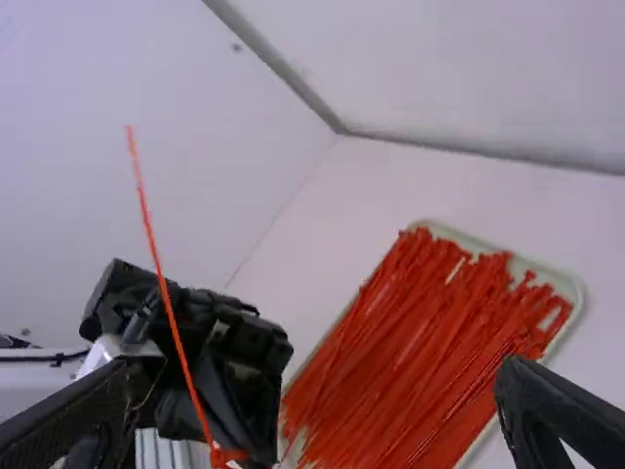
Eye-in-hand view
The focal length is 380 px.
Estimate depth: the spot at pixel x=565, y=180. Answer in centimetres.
Its depth is about 44.8 cm.
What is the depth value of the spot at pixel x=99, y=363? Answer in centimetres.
Approximately 22.9 cm.
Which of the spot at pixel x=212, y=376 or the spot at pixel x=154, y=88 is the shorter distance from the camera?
The spot at pixel x=212, y=376 is the nearer one.
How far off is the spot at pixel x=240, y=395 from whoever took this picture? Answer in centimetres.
Looks like 26.9 cm.
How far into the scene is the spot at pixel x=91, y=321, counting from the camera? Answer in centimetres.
Its depth is about 30.9 cm.
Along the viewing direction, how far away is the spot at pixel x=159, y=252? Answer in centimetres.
Close to 85.0 cm.
